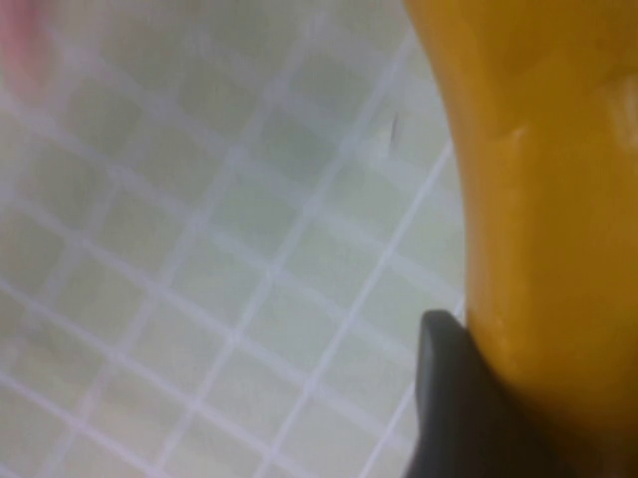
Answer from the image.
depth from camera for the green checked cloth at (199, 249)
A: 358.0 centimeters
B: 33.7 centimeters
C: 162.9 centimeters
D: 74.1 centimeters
B
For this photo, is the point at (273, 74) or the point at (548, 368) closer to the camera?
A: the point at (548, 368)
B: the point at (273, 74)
A
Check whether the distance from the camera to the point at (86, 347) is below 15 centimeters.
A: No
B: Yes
A
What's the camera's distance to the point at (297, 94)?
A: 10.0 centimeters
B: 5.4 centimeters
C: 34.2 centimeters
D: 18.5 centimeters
C
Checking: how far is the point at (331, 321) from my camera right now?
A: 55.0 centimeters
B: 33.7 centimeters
B
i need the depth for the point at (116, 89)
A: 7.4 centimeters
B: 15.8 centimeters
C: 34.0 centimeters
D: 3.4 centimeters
C
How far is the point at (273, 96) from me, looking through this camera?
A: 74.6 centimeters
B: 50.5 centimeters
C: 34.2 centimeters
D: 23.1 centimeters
C
